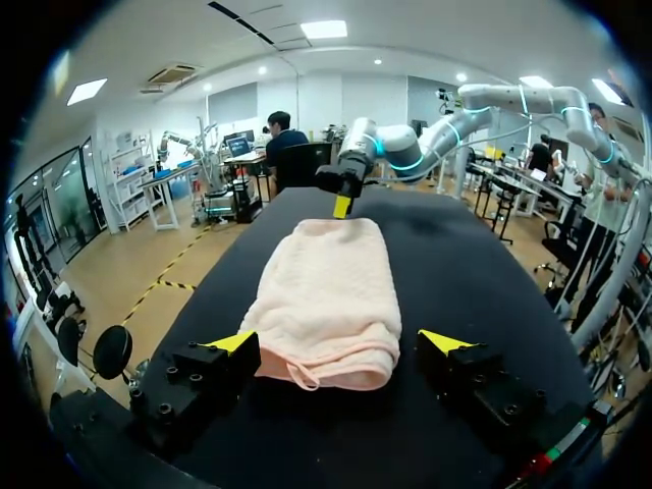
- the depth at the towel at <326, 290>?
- 28.6 centimetres.
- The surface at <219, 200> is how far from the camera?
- 218.4 centimetres.
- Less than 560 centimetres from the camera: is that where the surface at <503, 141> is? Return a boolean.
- True
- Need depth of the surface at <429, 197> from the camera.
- 72.3 centimetres.
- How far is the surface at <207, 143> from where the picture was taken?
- 216.3 centimetres.
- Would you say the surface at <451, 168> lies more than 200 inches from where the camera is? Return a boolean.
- False
